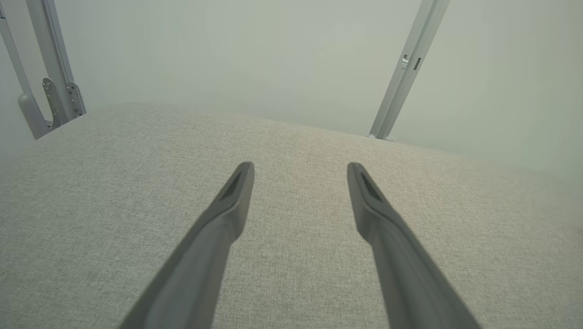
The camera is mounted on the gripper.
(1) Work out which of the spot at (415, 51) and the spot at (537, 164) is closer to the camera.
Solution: The spot at (415, 51).
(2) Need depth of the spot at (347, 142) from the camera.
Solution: 0.42 meters.
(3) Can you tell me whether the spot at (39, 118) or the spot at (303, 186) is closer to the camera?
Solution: The spot at (303, 186).
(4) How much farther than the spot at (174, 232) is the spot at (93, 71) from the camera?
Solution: 0.47 meters.
